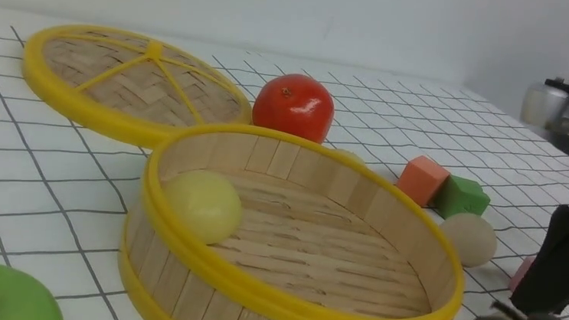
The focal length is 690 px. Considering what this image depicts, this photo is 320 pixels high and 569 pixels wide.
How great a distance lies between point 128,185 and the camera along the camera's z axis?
0.51 meters

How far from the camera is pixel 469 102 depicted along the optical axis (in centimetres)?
112.7

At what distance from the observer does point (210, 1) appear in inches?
32.93

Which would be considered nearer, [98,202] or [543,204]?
[98,202]

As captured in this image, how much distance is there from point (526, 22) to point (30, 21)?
2.728 ft

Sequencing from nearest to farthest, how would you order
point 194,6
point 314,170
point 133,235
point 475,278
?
point 133,235 → point 314,170 → point 475,278 → point 194,6

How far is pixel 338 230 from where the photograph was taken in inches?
20.39

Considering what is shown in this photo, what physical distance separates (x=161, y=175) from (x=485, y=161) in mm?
570

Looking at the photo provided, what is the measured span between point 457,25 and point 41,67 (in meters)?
0.72

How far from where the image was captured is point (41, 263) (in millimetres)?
400

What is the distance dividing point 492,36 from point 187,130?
0.82 meters

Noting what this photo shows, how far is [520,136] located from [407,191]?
44.4 centimetres

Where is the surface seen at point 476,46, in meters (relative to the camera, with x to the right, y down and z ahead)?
(0.313, -0.185, 1.165)

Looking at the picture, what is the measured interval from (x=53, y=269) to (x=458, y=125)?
2.335 feet

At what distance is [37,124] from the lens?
0.53 meters

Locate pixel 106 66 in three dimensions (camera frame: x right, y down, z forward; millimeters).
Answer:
(-158, -82, 609)

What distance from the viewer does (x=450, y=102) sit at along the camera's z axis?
3.556ft

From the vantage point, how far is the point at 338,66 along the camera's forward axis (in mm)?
1007

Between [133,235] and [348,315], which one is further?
[133,235]

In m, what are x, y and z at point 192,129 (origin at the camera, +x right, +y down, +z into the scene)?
(-0.066, -0.022, 0.491)

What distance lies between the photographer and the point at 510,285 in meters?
0.61

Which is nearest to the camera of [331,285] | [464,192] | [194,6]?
[331,285]

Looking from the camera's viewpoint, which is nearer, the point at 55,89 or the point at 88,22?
the point at 55,89
